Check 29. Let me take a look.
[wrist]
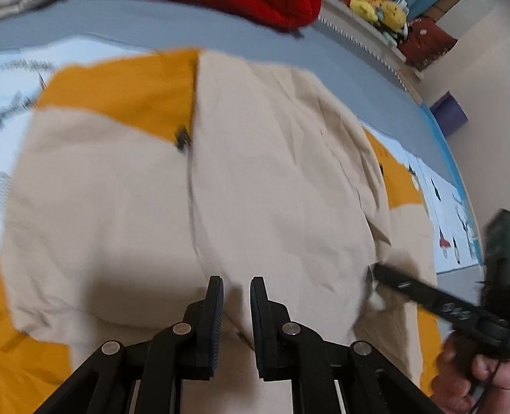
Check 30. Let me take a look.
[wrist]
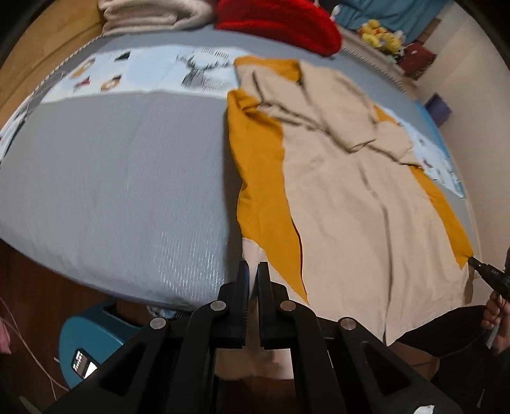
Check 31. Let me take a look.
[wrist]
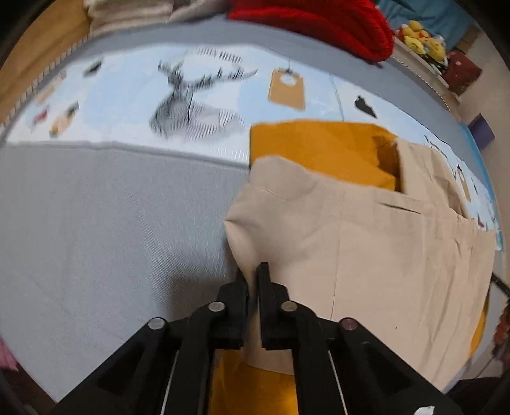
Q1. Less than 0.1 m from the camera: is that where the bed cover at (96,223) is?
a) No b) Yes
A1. a) No

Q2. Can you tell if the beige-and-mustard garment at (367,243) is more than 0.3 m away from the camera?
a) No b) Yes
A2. a) No

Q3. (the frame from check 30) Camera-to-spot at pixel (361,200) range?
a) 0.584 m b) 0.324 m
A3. b) 0.324 m

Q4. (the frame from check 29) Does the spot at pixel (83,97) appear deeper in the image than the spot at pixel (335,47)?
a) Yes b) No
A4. b) No

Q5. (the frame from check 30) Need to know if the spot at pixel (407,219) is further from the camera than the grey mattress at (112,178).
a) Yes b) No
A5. a) Yes

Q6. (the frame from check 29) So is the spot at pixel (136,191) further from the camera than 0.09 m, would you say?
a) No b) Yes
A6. b) Yes

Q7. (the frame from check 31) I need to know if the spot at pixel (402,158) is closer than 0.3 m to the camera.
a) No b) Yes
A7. b) Yes

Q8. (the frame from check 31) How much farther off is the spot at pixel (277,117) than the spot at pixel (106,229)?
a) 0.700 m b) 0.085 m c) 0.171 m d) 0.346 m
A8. b) 0.085 m

